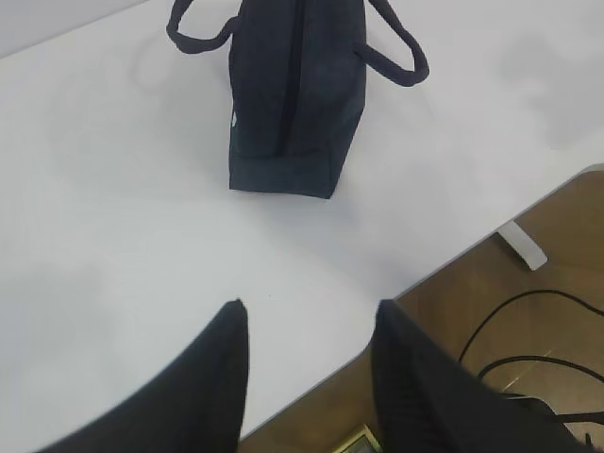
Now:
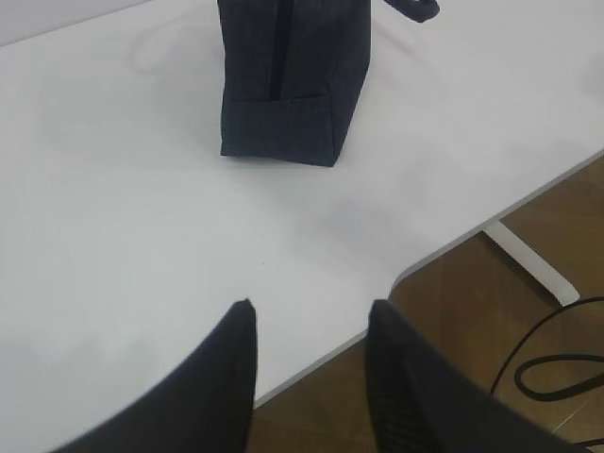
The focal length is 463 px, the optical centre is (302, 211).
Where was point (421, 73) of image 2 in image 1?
[412, 98]
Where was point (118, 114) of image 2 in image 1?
[129, 142]
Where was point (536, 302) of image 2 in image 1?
[507, 265]
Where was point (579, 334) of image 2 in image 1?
[544, 295]
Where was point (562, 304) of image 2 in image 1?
[531, 267]
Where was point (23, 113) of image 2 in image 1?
[37, 139]
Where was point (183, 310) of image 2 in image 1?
hidden
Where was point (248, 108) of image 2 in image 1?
[256, 160]
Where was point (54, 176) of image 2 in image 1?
[77, 210]
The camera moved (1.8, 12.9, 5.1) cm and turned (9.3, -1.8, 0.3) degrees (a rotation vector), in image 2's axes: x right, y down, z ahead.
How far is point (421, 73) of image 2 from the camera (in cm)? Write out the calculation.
Same point in image 1: (412, 98)
Lens distortion: small
Corrected for the turn = (412, 98) rotated by (-9.3, 1.8, -0.3) degrees = (424, 174)
Parallax in y = 174 − 73 = 101 px
Pixels from centre = 174 − 211 = -37 px
Depth = (focal length × move down − pixels from centre × move ahead) ÷ parallax = (463 × 12.9 − (-37) × 5.1) ÷ 101 = (5972.7 − (-188.7)) ÷ 101 = 6161.4 ÷ 101 = 61.0 cm
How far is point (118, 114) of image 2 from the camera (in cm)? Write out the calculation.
Same point in image 1: (129, 142)
Lens distortion: small
Corrected for the turn = (129, 142) rotated by (-9.3, 1.8, -0.3) degrees = (147, 219)
Parallax in y = 219 − 114 = 105 px
Pixels from centre = 219 − 211 = 8 px
Depth = (focal length × move down − pixels from centre × move ahead) ÷ parallax = (463 × 12.9 − 8 × 5.1) ÷ 105 = (5972.7 − 40.8) ÷ 105 = 5931.9 ÷ 105 = 56.5 cm
